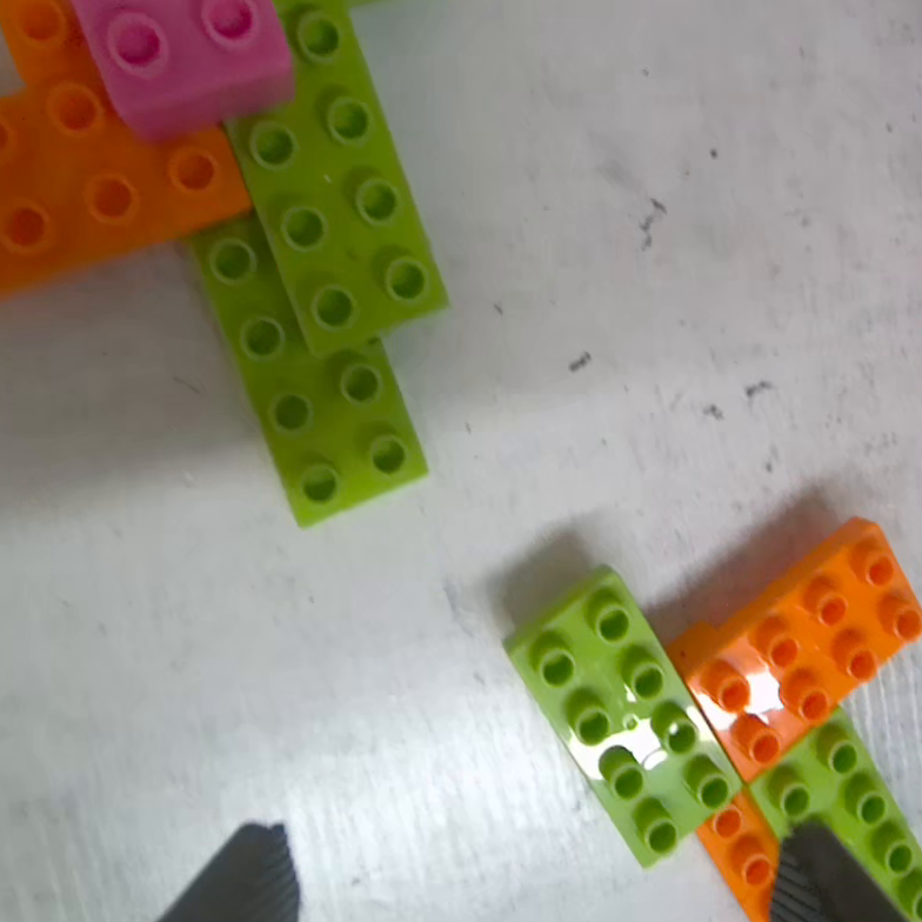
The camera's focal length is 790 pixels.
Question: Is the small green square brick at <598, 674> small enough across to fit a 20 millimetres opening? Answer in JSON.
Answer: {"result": false}

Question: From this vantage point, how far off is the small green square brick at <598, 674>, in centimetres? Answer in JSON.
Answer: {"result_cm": 18.6}

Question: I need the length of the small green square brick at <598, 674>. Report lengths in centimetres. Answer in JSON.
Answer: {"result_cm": 6.4}

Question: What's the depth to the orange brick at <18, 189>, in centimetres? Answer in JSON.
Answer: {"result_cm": 14.9}

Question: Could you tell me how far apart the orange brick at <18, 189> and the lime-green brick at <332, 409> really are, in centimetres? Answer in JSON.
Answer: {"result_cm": 7.0}

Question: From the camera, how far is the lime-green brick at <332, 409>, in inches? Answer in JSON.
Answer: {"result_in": 6.8}

